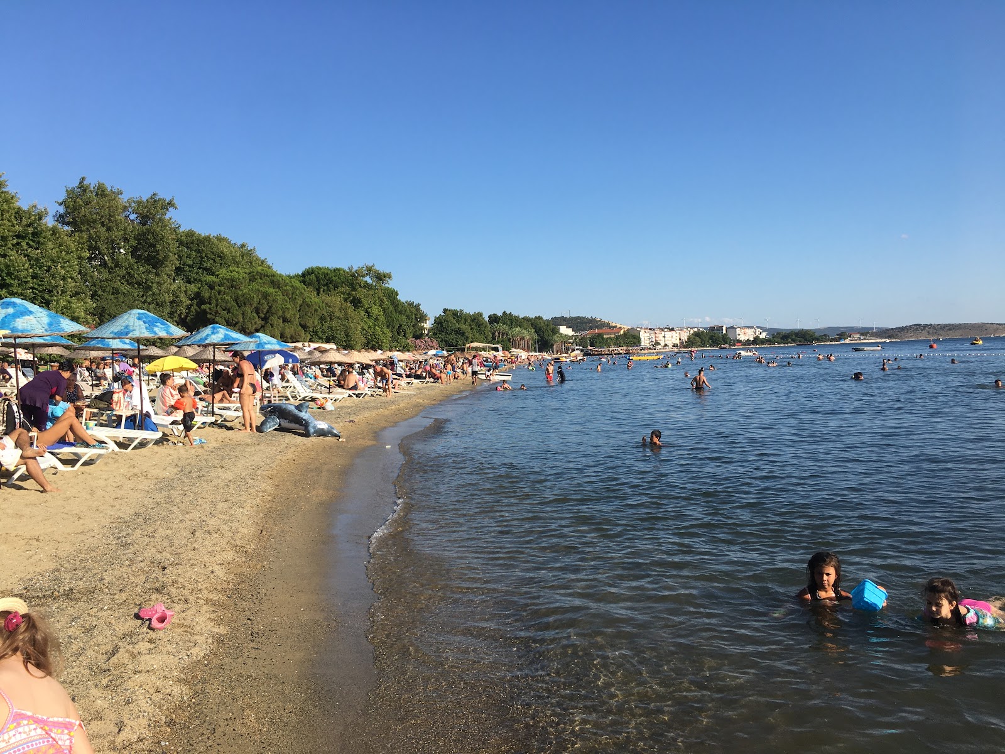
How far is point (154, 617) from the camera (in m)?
5.45
